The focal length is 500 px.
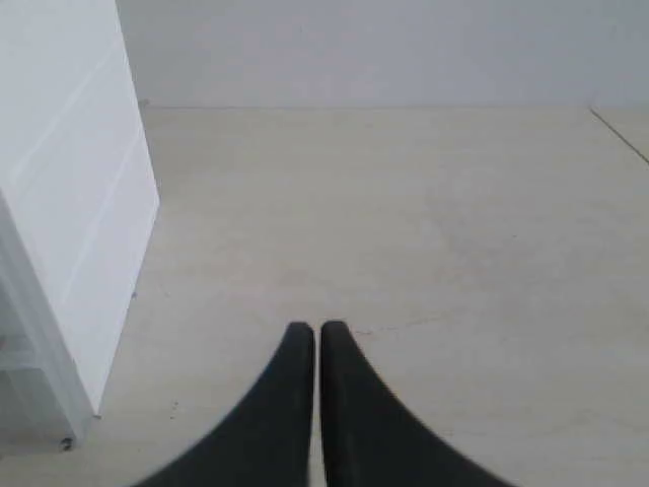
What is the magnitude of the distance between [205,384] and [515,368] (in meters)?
0.197

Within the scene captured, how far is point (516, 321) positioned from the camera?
0.357 m

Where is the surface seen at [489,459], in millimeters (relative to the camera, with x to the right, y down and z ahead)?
(90, 129, 273)

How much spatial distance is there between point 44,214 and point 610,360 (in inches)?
13.55

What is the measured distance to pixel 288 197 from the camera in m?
0.493

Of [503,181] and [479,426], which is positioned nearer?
[479,426]

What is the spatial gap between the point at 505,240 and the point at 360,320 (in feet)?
0.528

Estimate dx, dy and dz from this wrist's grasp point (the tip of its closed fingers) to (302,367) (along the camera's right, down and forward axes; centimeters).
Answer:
(-0.3, -0.5, -2.8)

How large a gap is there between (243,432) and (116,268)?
296 millimetres

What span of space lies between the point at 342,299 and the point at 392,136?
29.1 centimetres

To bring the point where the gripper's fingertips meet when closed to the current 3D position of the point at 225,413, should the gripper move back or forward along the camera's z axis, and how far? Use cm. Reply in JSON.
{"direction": "forward", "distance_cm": 17.6}

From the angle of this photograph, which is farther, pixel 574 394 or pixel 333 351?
pixel 574 394

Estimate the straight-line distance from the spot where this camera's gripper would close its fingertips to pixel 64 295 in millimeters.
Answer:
191

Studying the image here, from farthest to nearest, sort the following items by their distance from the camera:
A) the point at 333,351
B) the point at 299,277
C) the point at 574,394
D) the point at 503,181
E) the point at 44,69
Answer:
the point at 503,181, the point at 299,277, the point at 574,394, the point at 44,69, the point at 333,351

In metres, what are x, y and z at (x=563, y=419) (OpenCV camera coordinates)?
(0.139, 0.115, 0.293)

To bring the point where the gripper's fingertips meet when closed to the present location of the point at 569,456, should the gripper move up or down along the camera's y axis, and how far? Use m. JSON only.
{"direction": "down", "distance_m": 0.096}

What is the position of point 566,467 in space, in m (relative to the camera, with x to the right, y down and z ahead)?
(0.130, 0.132, 0.269)

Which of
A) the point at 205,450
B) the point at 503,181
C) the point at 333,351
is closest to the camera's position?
the point at 205,450

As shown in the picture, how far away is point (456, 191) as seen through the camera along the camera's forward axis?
0.501 metres

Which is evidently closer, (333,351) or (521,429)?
(333,351)

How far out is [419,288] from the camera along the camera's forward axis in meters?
0.385

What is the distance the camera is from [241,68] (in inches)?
25.15

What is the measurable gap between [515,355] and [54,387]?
27.3 centimetres

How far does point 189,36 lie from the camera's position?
0.614 meters

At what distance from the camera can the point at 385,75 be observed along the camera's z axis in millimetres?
644

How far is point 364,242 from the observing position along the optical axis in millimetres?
432

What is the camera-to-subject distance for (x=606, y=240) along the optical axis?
43.4cm
